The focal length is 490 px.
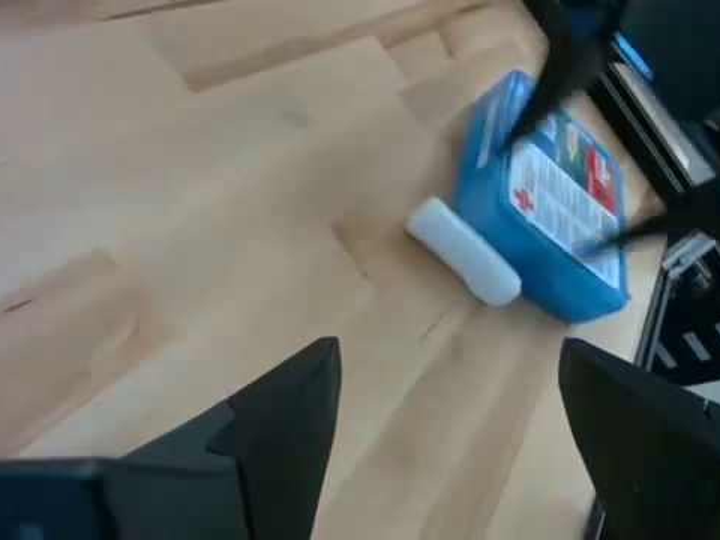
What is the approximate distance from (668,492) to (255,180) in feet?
0.747

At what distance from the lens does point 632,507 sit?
0.074 metres

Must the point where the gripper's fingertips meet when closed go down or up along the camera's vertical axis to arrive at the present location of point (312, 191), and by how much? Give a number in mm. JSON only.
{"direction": "up", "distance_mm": 65}

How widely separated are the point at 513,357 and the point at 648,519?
27.5 centimetres

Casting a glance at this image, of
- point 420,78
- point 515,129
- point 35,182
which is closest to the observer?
point 35,182

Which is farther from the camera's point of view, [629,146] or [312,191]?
[629,146]

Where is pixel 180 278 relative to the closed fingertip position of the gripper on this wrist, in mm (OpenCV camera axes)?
(-97, -17, 108)

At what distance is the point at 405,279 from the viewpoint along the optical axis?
0.972 feet

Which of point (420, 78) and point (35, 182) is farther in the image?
point (420, 78)

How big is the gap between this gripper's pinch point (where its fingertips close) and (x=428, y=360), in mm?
182

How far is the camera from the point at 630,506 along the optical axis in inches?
2.92

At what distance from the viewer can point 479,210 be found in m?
0.301

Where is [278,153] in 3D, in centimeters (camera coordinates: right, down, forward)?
(-4.4, -6.3, 27.0)

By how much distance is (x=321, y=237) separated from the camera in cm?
26.9

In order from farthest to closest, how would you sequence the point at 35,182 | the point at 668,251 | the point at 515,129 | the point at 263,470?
the point at 668,251 → the point at 515,129 → the point at 35,182 → the point at 263,470

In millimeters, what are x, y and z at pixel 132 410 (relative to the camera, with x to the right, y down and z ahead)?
(-84, 52, 188)

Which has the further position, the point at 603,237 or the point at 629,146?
the point at 629,146

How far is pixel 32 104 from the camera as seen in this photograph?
0.671 feet

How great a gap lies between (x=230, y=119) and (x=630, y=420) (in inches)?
9.39

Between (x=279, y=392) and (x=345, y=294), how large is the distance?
0.188 meters

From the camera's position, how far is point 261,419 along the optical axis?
0.069 meters

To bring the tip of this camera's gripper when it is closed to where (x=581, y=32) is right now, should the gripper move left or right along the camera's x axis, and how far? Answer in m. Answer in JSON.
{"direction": "right", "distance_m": 0.086}

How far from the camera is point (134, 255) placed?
8.18 inches

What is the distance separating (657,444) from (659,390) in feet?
0.034

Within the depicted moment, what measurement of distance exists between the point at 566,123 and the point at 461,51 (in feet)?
0.405

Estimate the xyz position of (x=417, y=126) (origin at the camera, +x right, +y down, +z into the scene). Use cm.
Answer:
(4.3, -10.5, 35.5)

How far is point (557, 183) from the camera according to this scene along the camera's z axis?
0.330 m
